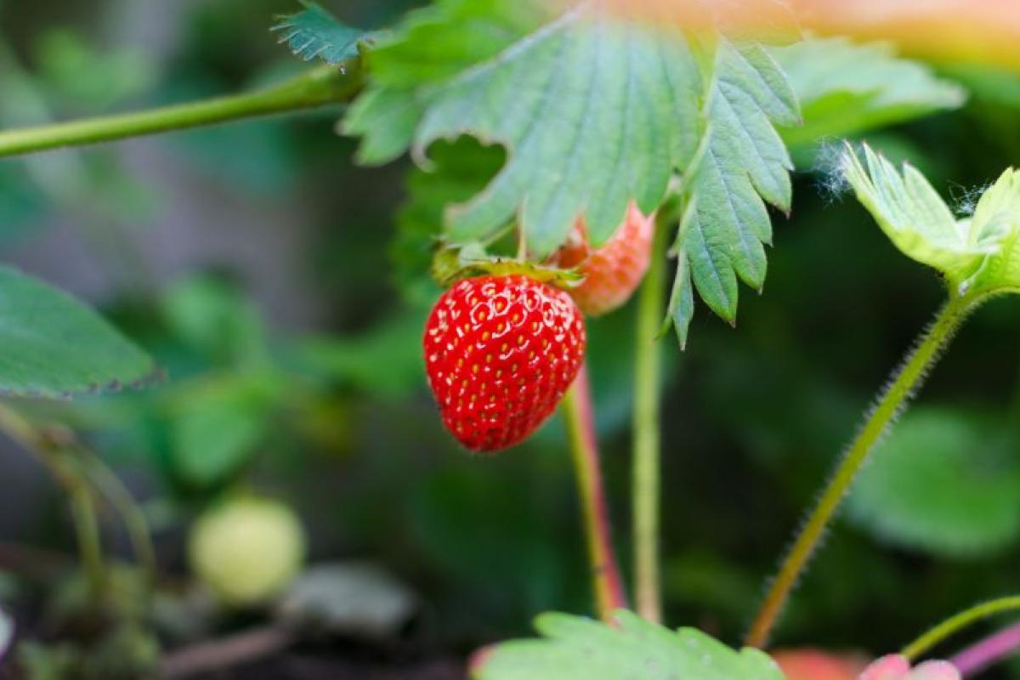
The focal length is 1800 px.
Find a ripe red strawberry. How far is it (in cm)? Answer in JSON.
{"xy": [501, 356], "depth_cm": 23.9}
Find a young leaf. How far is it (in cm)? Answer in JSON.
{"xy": [738, 178], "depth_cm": 22.2}
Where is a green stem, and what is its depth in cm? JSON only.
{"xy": [647, 431], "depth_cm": 29.7}
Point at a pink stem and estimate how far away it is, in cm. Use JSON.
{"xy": [592, 499], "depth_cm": 28.5}
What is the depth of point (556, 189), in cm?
22.3
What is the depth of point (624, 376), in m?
0.386
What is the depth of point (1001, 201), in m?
0.228
